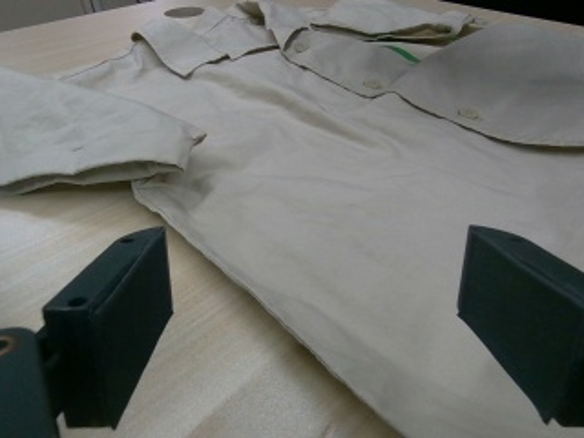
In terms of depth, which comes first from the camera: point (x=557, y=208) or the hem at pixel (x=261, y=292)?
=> hem at pixel (x=261, y=292)
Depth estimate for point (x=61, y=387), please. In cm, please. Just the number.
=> 6.4
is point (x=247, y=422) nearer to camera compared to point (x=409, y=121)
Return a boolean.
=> true
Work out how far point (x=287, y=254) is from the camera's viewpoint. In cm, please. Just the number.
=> 17.2
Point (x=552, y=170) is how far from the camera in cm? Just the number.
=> 22.1
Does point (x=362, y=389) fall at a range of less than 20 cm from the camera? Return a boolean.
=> true
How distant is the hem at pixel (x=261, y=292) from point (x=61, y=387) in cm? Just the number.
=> 9.7
